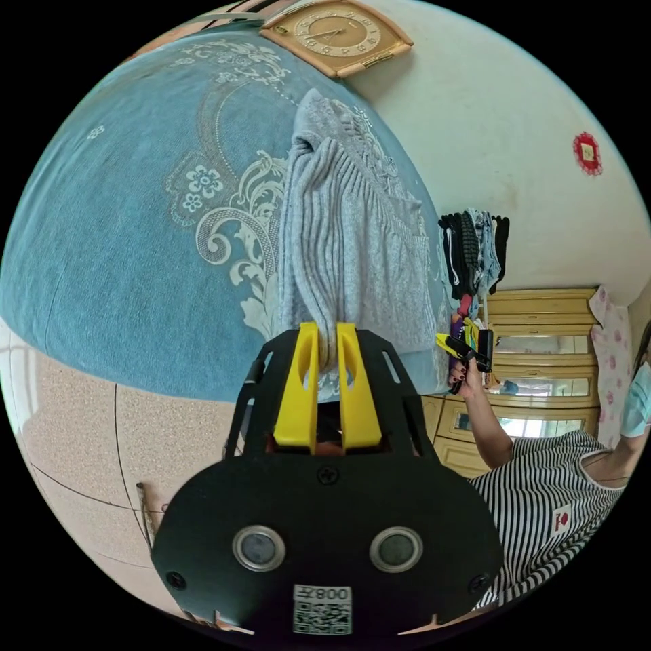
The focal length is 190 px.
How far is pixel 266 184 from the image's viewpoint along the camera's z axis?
213 millimetres

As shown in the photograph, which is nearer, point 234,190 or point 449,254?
point 234,190

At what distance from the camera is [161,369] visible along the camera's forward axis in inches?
5.54

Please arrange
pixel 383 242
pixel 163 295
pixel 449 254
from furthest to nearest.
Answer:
1. pixel 449 254
2. pixel 383 242
3. pixel 163 295

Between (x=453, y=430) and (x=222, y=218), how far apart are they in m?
2.525

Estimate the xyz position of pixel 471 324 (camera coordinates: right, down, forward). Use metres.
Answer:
(1.011, -0.038, 1.099)

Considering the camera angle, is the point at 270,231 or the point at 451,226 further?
the point at 451,226

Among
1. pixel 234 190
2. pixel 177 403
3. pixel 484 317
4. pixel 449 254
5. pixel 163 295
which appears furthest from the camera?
pixel 484 317

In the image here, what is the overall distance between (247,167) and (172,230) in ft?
0.458

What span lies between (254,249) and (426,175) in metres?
1.215

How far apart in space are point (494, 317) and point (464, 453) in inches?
61.43

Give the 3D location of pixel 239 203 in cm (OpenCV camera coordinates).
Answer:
(-10.8, -15.5, 18.9)

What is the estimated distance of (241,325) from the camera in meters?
0.198

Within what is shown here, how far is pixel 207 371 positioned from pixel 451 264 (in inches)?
49.50

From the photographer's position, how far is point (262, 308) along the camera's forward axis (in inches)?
8.56

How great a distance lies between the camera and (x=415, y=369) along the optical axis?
23.17 inches

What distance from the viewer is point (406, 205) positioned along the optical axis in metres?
0.545

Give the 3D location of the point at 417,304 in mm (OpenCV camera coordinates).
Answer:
(270, -77, 527)

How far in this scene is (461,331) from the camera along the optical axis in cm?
111.3

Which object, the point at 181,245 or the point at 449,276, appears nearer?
the point at 181,245

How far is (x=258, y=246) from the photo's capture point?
0.212m

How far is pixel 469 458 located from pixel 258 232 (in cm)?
256.2

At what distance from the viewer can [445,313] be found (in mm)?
1021
